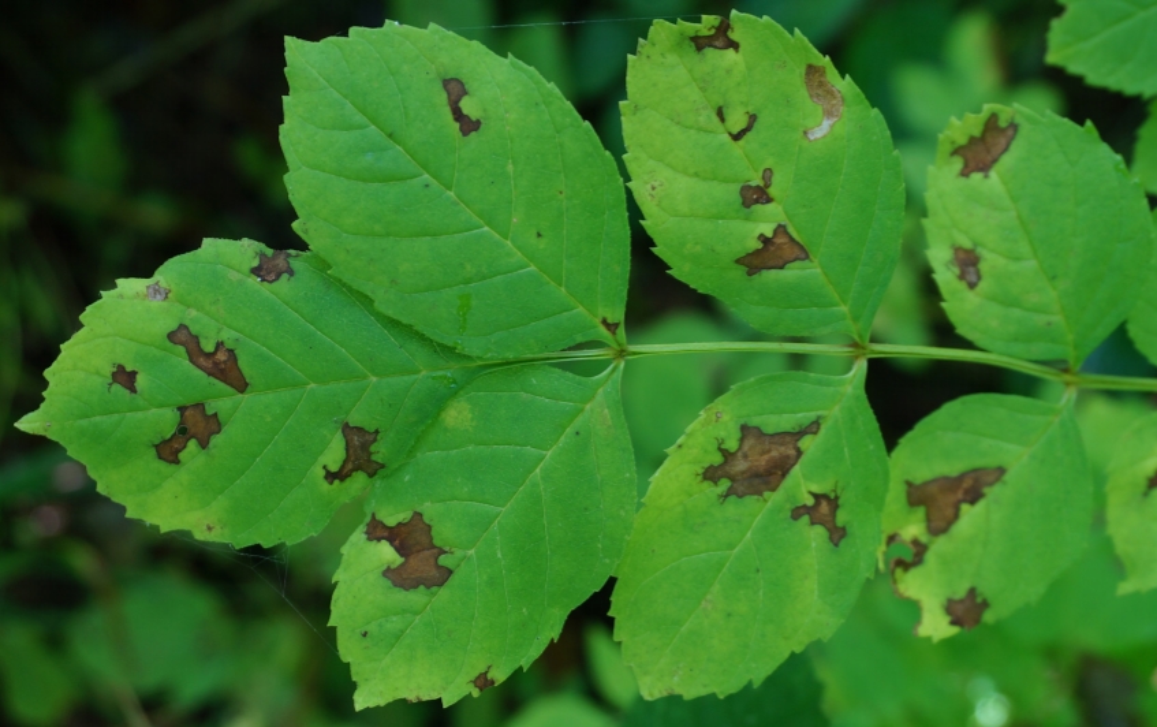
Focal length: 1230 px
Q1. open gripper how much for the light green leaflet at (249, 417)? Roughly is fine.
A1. That'd be about 2 in.

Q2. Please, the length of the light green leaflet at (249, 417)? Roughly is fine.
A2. I make the light green leaflet at (249, 417) about 3 in.

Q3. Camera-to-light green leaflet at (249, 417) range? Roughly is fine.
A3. Around 8 in.

